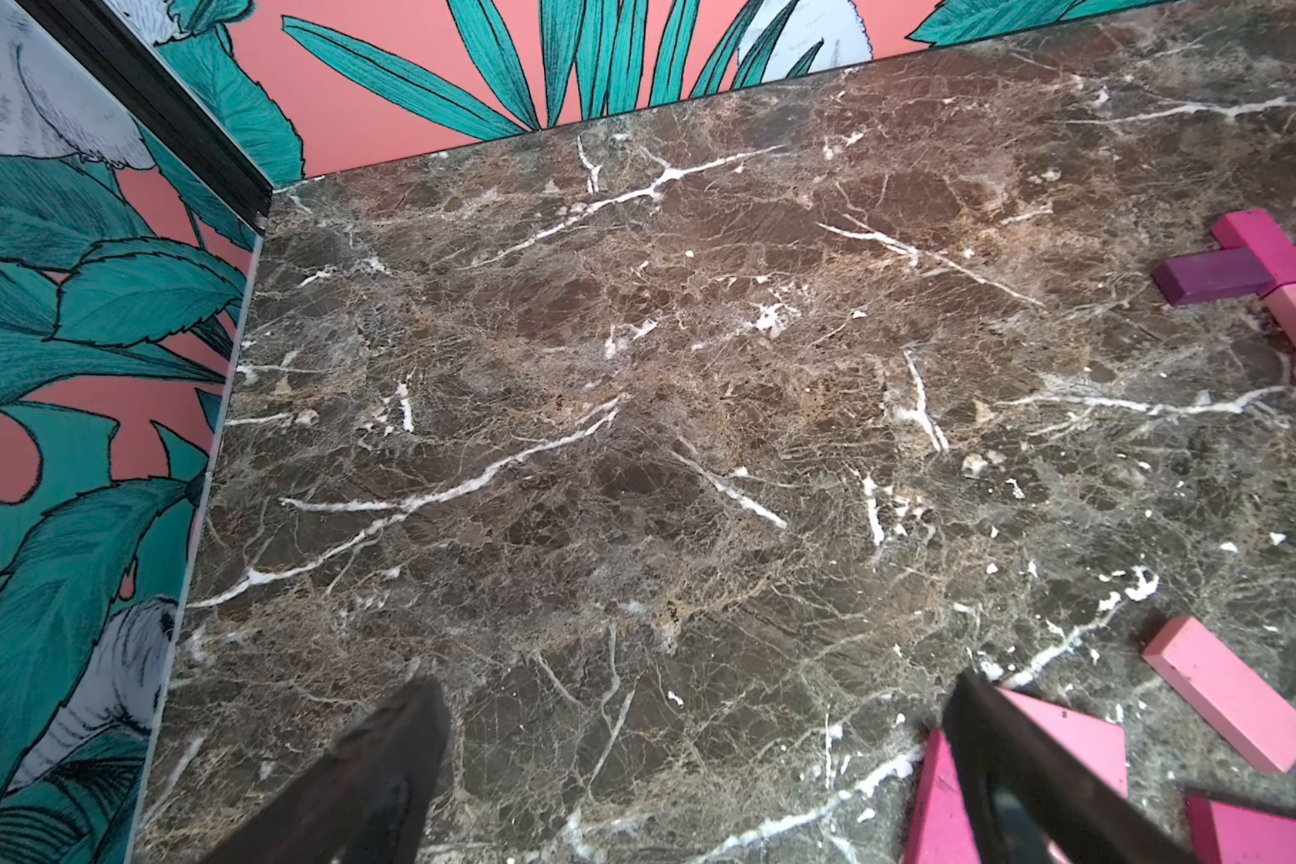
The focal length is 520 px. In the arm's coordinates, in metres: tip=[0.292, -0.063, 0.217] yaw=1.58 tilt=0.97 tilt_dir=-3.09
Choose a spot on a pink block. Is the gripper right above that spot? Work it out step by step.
Pink block: at (1191, 659)
Spot straight below the gripper: (717, 708)
Gap right in the image ≈ 0.237 m
Gap up in the image ≈ 0.019 m
Image right, in the arm's axes = (cos(yaw), sin(yaw)) = (cos(1.58), sin(1.58)) = (-0.009, 1.000)
Image up, in the arm's axes = (-sin(yaw), cos(yaw)) = (-1.000, -0.009)
Move = gap right × image right + gap up × image up = 0.237 × (-0.009, 1.000) + 0.019 × (-1.000, -0.009) = (-0.021, 0.237) m
Goal = tip + move = (0.292, -0.063) + (-0.021, 0.237) = (0.271, 0.174) m
Length of the move = √((-0.021)² + 0.237²) = 0.238 m
Lined up (within 0.02 m)? 0.238 ≥ 0.02, so no
